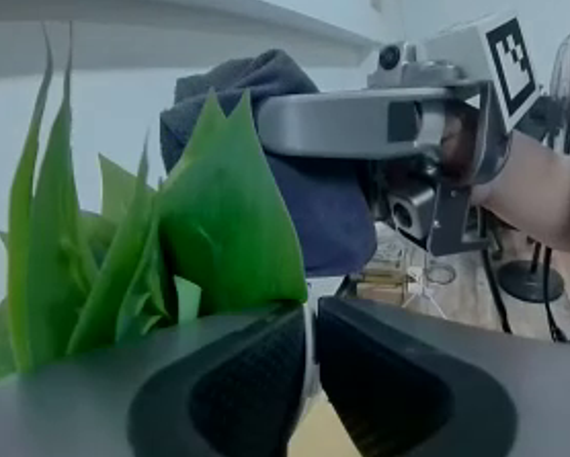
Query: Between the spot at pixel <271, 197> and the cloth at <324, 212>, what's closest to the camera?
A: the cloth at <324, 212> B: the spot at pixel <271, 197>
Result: B: the spot at pixel <271, 197>
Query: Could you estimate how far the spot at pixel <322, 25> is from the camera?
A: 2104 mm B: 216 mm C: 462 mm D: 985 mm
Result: D: 985 mm
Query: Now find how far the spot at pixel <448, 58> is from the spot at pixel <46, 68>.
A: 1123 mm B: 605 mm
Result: B: 605 mm
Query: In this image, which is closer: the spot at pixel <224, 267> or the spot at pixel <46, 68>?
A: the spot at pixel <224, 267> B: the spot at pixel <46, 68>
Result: A: the spot at pixel <224, 267>
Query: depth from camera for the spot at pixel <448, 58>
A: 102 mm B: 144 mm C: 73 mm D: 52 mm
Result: B: 144 mm
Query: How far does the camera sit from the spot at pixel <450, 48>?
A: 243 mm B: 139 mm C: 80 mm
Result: B: 139 mm
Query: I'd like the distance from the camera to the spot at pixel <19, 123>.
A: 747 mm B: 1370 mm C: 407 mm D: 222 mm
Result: C: 407 mm
